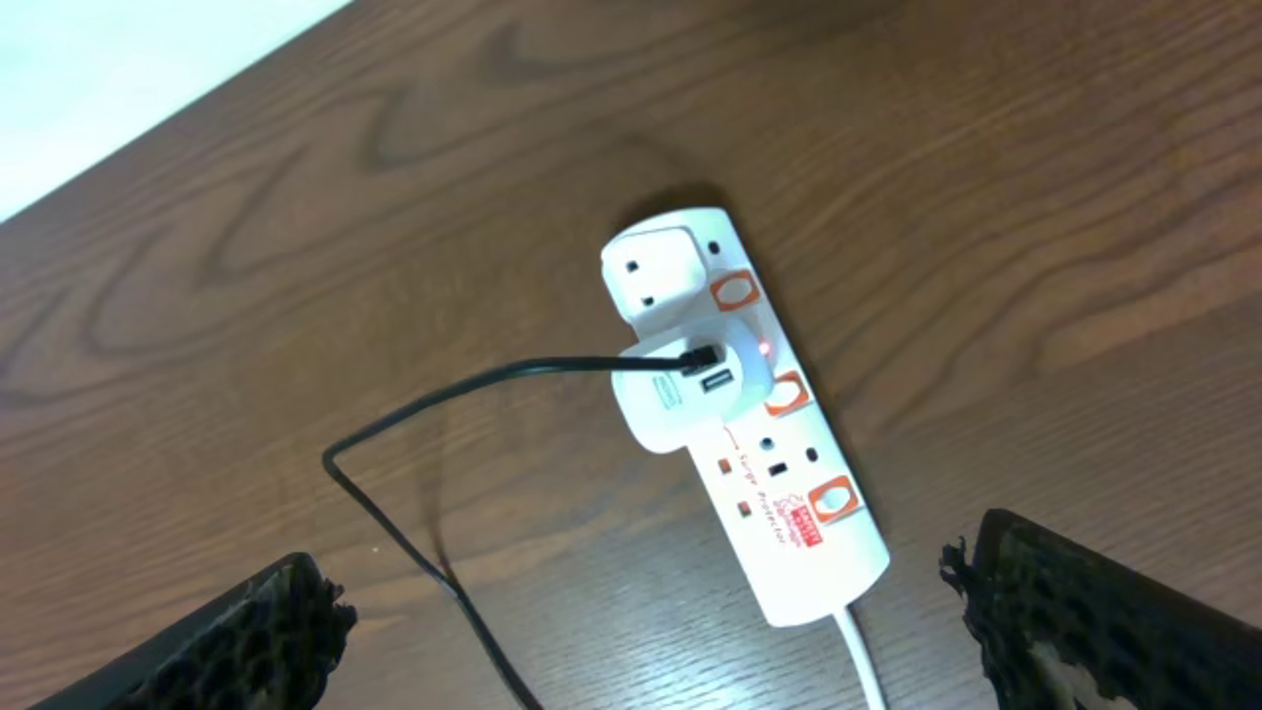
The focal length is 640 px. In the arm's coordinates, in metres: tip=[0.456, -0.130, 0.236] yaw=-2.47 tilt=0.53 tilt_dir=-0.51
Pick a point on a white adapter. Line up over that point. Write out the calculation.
White adapter: at (746, 423)
Where the gripper would land: (724, 450)
Error right in the picture: about 0.010 m
Error up in the picture: about 0.014 m
Picture right, in the arm's axes = (cos(yaw), sin(yaw)) = (cos(-2.47), sin(-2.47)) = (-0.783, -0.622)
Picture up, in the arm's axes = (-sin(yaw), cos(yaw)) = (0.622, -0.783)
Move = error right * picture right + error up * picture up = 0.010 * (-0.783, -0.622) + 0.014 * (0.622, -0.783) = (0.001, -0.017) m
Goal = tip + move = (0.456, -0.130) + (0.001, -0.017) = (0.457, -0.147) m
Length of the move = sqrt(0.001^2 + (-0.017)^2) = 0.017 m
Lined up before moving (within 0.02 m)? 0.017 < 0.02, so yes
